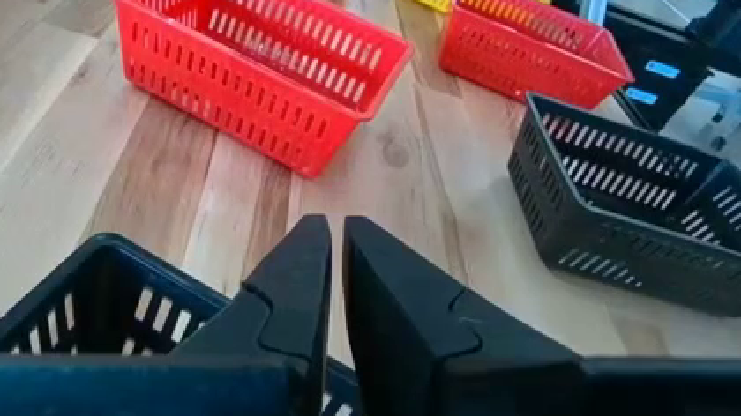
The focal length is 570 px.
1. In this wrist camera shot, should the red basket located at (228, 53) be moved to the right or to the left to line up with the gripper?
right
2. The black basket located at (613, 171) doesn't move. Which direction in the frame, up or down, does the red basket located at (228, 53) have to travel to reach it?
down
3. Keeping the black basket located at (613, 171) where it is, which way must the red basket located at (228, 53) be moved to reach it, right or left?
right
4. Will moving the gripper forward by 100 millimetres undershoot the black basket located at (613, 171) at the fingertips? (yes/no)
Yes
